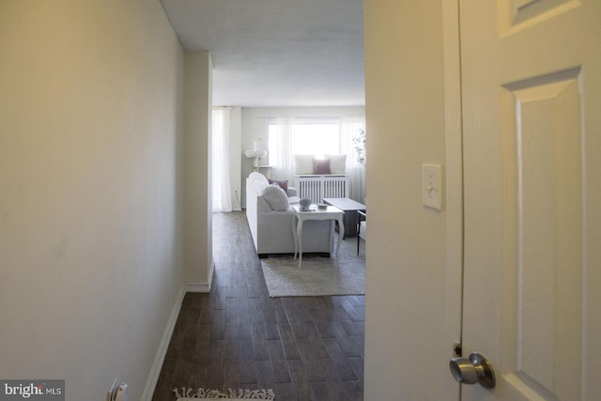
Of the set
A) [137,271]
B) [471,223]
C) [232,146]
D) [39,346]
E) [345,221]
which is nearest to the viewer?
[471,223]

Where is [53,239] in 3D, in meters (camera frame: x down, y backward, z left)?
(0.10, -0.96, 0.64)

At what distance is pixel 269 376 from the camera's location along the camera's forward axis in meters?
2.19

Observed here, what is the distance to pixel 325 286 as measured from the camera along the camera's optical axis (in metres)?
3.73

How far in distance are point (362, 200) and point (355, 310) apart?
5.66 m

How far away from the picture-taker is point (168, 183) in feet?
8.86

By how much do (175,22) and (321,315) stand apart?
2.58m

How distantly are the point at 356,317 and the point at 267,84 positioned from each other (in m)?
3.76

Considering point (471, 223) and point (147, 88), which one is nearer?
point (471, 223)

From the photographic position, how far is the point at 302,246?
4695 millimetres

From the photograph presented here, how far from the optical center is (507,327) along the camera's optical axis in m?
0.65

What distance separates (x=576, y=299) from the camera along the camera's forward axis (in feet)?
1.69

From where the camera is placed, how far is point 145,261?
77.0 inches

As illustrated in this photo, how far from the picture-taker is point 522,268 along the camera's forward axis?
616 millimetres

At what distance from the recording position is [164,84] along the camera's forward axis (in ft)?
8.27

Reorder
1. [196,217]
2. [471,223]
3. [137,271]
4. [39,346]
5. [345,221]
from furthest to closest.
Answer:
[345,221] → [196,217] → [137,271] → [39,346] → [471,223]

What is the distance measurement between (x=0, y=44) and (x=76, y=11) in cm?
42

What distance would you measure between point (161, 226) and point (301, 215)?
7.06 feet

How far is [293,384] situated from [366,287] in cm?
99

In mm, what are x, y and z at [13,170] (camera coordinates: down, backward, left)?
(-65, -796, 619)

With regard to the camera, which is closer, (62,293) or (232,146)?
(62,293)

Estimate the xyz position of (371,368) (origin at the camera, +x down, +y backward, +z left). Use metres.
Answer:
(0.64, -1.40, -0.27)
